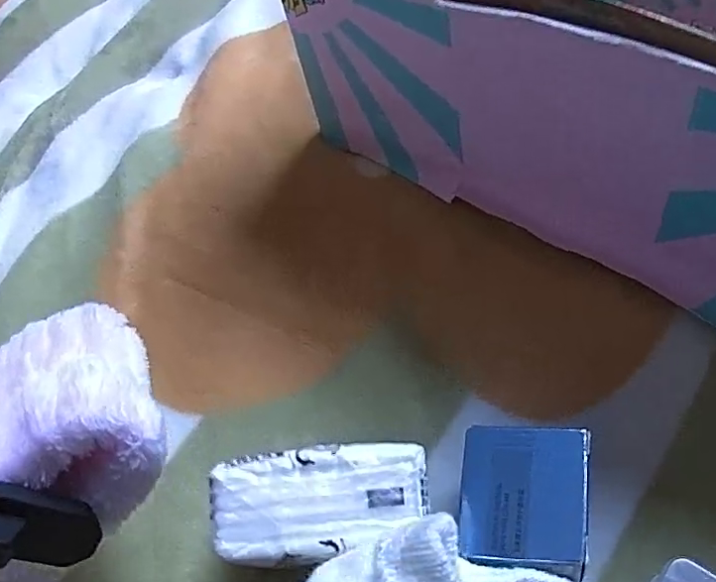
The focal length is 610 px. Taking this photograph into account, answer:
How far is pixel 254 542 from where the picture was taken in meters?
0.118

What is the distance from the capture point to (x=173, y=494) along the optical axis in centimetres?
18.0

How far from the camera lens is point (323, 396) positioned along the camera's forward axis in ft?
0.654

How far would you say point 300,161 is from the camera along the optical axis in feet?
0.889

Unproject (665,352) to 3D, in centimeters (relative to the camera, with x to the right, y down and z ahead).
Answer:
(10.3, 1.7, 18.7)

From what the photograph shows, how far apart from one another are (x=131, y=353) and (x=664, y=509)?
0.512 feet

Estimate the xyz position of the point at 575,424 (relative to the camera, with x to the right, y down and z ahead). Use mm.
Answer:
(69, 41, 181)

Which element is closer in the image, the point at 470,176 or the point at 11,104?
the point at 470,176

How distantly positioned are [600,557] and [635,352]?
0.237 ft

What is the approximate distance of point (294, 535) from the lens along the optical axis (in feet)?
0.386

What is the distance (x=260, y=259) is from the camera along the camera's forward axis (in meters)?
0.239

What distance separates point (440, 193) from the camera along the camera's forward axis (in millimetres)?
242

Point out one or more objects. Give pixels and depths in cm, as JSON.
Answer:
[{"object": "white printed tissue pack", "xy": [315, 502], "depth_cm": 12.1}, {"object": "small blue carton", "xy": [524, 497], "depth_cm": 14.3}]

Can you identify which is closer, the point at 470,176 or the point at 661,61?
the point at 661,61

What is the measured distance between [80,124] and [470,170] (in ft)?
0.763

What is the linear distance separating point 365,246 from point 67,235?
0.140 meters

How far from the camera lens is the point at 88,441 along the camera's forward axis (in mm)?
121

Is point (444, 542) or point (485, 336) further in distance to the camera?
point (485, 336)
